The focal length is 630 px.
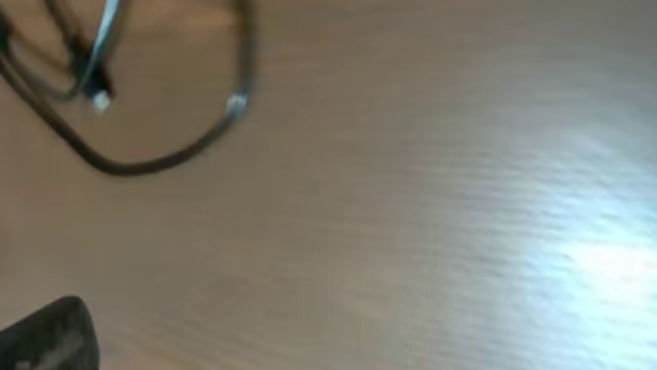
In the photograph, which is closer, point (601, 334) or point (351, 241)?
point (601, 334)

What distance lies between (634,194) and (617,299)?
0.113 feet

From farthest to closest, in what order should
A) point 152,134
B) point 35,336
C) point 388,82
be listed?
point 152,134
point 388,82
point 35,336

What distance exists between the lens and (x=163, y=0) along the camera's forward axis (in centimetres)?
25.5

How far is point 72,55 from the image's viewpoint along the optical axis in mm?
309

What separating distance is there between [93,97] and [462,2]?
20.2cm

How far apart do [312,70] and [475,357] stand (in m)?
0.116

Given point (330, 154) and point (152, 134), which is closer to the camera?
point (330, 154)

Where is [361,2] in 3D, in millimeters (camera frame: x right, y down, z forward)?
(11, -58, 197)

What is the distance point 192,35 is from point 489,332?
15.9 cm

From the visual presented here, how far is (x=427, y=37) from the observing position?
0.614 feet

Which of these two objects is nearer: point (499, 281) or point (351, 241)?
point (499, 281)

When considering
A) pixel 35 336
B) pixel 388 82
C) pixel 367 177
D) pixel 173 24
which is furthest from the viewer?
pixel 173 24

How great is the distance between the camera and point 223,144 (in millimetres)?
265

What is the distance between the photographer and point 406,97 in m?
0.201

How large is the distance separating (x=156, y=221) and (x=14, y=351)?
23.4cm

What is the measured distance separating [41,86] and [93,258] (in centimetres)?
9.9

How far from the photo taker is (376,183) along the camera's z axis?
22.2 centimetres

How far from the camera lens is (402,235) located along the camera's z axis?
223 millimetres

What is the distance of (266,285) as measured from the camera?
0.283 metres

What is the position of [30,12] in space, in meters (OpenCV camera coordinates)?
(-0.146, -0.085, 0.318)

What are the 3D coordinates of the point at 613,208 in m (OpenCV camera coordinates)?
(0.080, 0.007, 0.171)

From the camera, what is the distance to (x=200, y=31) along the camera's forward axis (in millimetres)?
248
